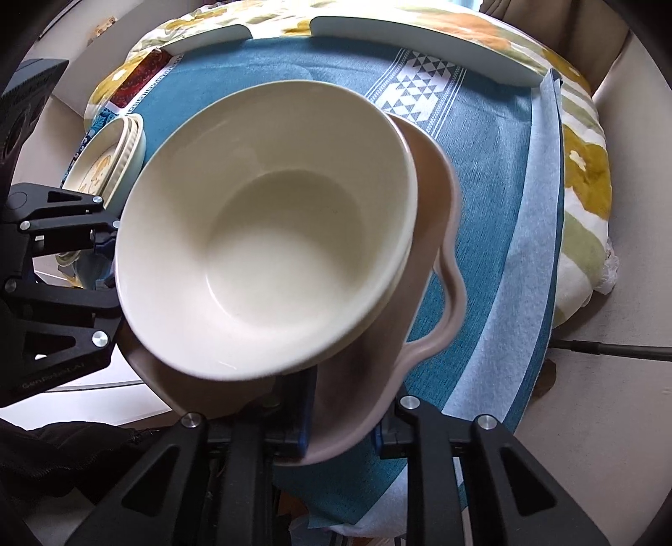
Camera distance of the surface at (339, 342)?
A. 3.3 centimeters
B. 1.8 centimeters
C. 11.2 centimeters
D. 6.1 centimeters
D
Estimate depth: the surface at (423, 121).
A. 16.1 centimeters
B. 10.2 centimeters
A
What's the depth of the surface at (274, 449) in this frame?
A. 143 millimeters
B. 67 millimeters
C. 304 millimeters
B
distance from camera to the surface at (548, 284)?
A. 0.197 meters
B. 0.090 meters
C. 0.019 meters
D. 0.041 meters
B
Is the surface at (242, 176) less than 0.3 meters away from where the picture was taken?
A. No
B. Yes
B
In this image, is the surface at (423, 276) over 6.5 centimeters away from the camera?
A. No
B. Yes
B
